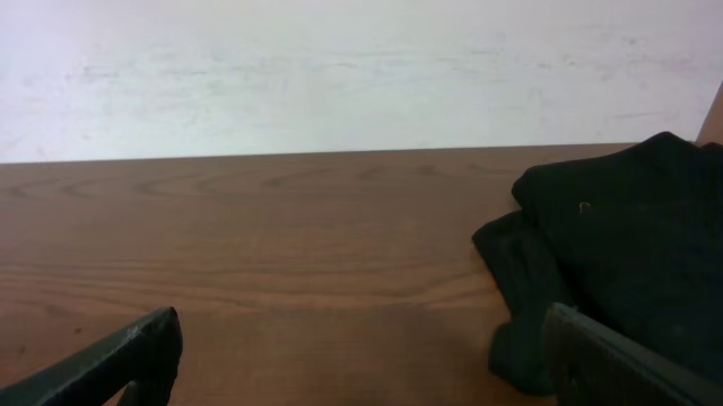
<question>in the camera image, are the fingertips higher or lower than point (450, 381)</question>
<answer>higher</answer>
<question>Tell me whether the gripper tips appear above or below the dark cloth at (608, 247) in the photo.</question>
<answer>below</answer>
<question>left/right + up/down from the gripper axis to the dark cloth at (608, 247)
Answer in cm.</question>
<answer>19.6 cm to the right / 8.0 cm down</answer>
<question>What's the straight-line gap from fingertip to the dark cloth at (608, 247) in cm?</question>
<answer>27.4 cm</answer>
